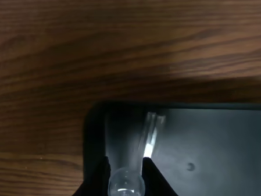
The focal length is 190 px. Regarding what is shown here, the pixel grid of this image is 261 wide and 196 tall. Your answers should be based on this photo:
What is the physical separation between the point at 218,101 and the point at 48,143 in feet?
0.57

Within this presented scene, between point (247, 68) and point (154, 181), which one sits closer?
point (154, 181)

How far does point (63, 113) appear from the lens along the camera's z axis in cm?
18.9

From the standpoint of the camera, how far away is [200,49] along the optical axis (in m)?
0.18

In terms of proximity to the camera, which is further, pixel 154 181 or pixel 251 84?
pixel 251 84

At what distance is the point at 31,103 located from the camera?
0.19 meters

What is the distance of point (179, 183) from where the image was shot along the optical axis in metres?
0.18

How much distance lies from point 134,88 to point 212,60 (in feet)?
0.26

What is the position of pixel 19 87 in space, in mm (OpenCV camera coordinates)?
(-114, -11, 190)

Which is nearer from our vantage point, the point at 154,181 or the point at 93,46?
the point at 154,181

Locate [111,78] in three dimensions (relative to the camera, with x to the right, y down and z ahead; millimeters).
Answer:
(-19, -19, 186)

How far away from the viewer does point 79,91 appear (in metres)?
0.19

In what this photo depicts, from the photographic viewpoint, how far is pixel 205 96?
18.2 cm

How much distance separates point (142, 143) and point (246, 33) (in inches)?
5.64

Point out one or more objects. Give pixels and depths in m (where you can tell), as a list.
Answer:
- clear test tube (126, 188)
- black tray (234, 156): 0.182 m

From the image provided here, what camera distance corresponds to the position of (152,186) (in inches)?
2.64

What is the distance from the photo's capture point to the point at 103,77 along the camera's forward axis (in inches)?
7.33
